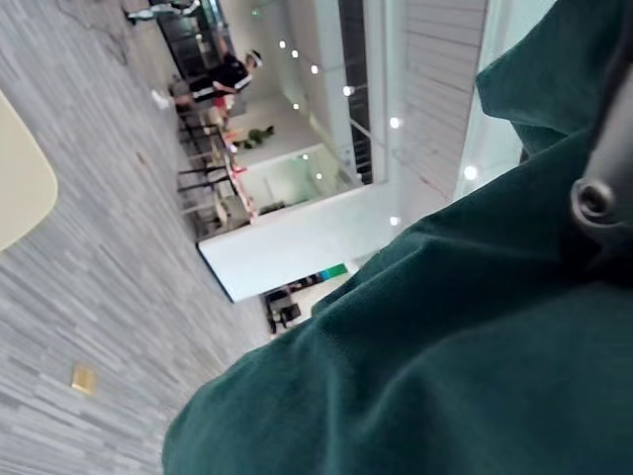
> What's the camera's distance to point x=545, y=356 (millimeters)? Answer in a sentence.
The distance from the camera to point x=545, y=356 is 50 millimeters.
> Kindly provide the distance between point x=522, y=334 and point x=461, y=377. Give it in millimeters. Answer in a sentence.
The estimated distance from point x=461, y=377 to point x=522, y=334 is 17 millimeters.
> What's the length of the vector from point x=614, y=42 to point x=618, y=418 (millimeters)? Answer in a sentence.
A straight line from point x=614, y=42 to point x=618, y=418 would be 104 millimeters long.
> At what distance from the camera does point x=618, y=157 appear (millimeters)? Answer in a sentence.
Point x=618, y=157 has a depth from the camera of 47 millimeters.
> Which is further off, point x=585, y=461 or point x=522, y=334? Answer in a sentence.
Of point x=585, y=461 and point x=522, y=334, the one sitting further away is point x=522, y=334.
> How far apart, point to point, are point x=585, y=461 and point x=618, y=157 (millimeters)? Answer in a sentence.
The distance separating point x=585, y=461 and point x=618, y=157 is roughly 46 millimeters.
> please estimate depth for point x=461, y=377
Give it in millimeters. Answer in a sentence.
The estimated depth of point x=461, y=377 from the camera is 54 millimeters.
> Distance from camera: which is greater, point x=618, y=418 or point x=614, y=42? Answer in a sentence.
Comparing how far point x=618, y=418 and point x=614, y=42 are from the camera, the farther is point x=614, y=42.
